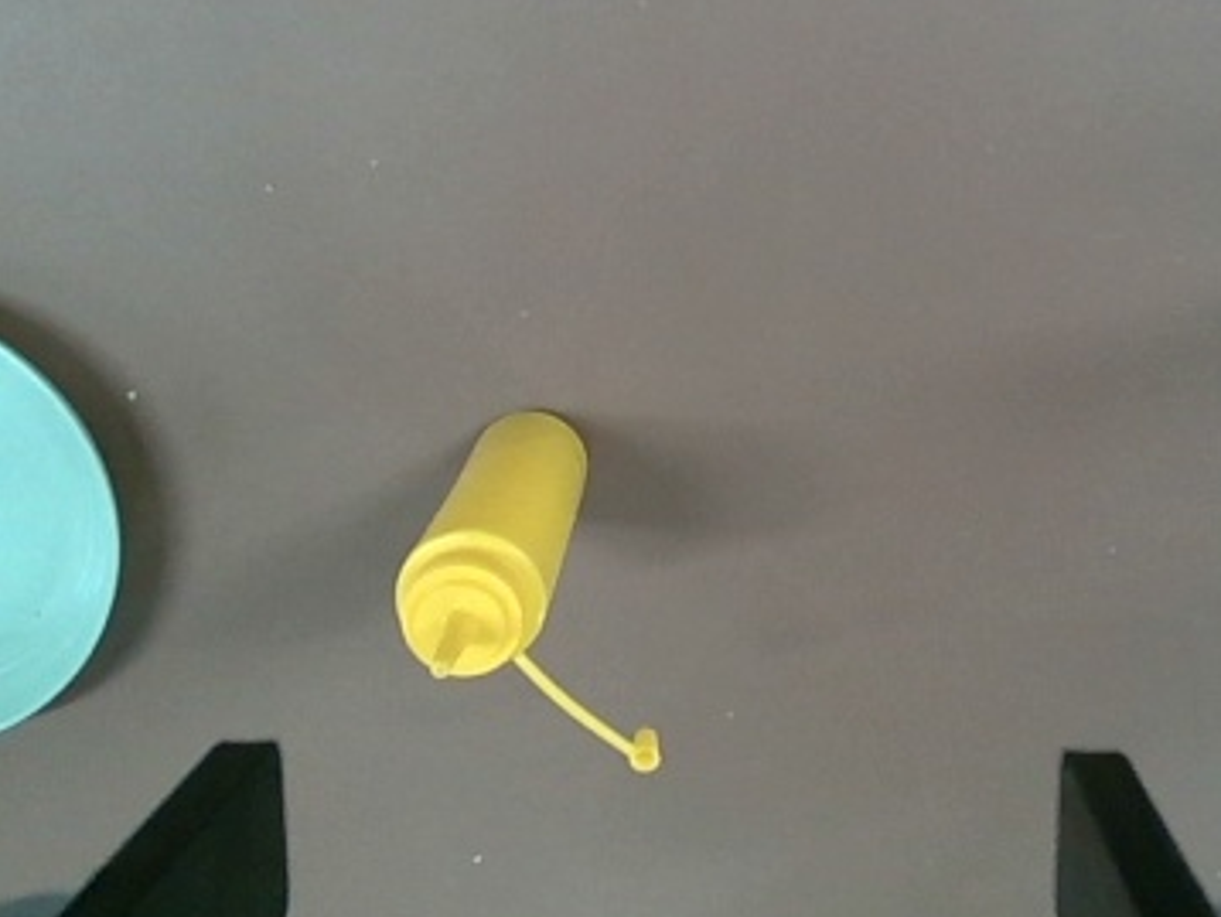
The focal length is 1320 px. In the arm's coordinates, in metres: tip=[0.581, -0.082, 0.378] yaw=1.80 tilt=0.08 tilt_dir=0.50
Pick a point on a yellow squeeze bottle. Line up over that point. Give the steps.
Yellow squeeze bottle: pixel (496, 540)
Going straight down, the gripper lands at: (711, 263)
Error right in the picture ~ -0.069 m
Error up in the picture ~ -0.065 m
Picture right, in the arm's axes = (cos(yaw), sin(yaw)) = (cos(1.80), sin(1.80)) = (-0.227, 0.974)
Picture up, in the arm's axes = (-sin(yaw), cos(yaw)) = (-0.974, -0.227)
Move = error right * picture right + error up * picture up = -0.069 * (-0.227, 0.974) + (-0.065) * (-0.974, -0.227) = (0.079, -0.052) m
New position = tip + move = (0.581, -0.082) + (0.079, -0.052) = (0.660, -0.134) m
Distance to move = sqrt(0.079**2 + (-0.052)**2) = 0.095 m
Lined up to begin with (within 0.02 m)? 0.095 >= 0.02, so no
